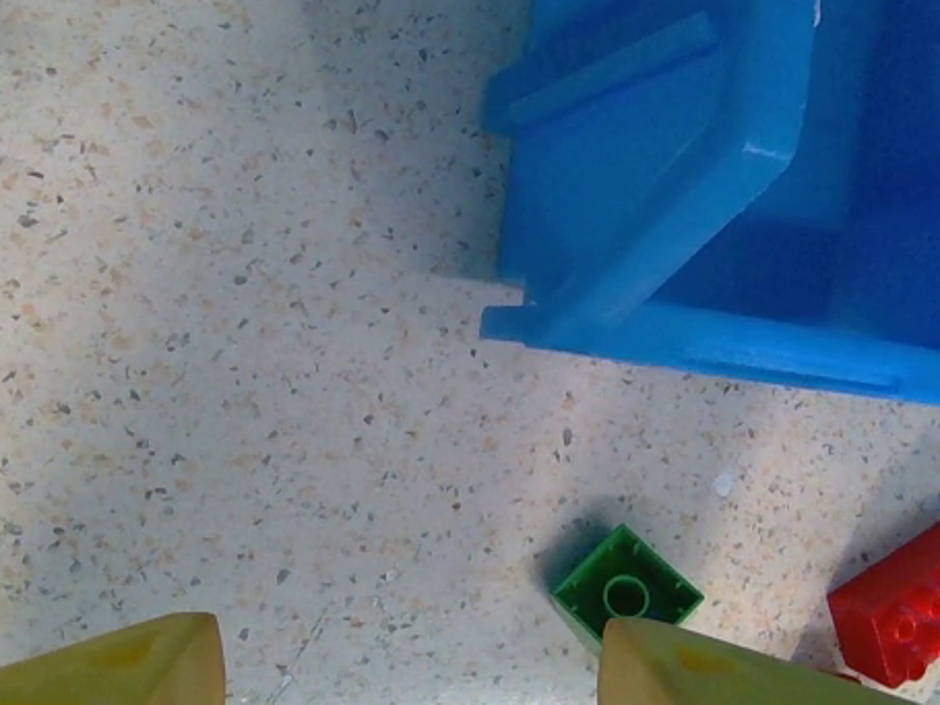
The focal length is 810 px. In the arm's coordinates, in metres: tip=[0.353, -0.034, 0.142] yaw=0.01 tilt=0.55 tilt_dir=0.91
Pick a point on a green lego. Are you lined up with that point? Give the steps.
Green lego: at (629, 588)
Spot straight below the gripper: (238, 469)
Offset right in the image ≈ 0.114 m
Offset up in the image ≈ -0.040 m
Image right, in the arm's axes = (cos(yaw), sin(yaw)) = (cos(0.01), sin(0.01)) = (1.000, 0.010)
Image up, in the arm's axes = (-sin(yaw), cos(yaw)) = (-0.010, 1.000)
Move = offset right * image right + offset up * image up = 0.114 * (1.000, 0.010) + (-0.040) * (-0.010, 1.000) = (0.114, -0.039) m
New position = tip + move = (0.353, -0.034) + (0.114, -0.039) = (0.467, -0.073) m
Distance to move = sqrt(0.114^2 + (-0.039)^2) = 0.120 m
Lined up (within 0.02 m)? 0.120 >= 0.02, so no
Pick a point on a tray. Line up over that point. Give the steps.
Tray: at (709, 180)
Spot straight below the gripper: (238, 469)
Offset right in the image ≈ 0.059 m
Offset up in the image ≈ 0.062 m
Image right, in the arm's axes = (cos(yaw), sin(yaw)) = (cos(0.01), sin(0.01)) = (1.000, 0.010)
Image up, in the arm's axes = (-sin(yaw), cos(yaw)) = (-0.010, 1.000)
Move = offset right * image right + offset up * image up = 0.059 * (1.000, 0.010) + 0.062 * (-0.010, 1.000) = (0.058, 0.063) m
New position = tip + move = (0.353, -0.034) + (0.058, 0.063) = (0.411, 0.029) m
Distance to move = sqrt(0.058^2 + 0.063^2) = 0.086 m
Lined up before moving (within 0.02 m)? 0.086 >= 0.02, so no
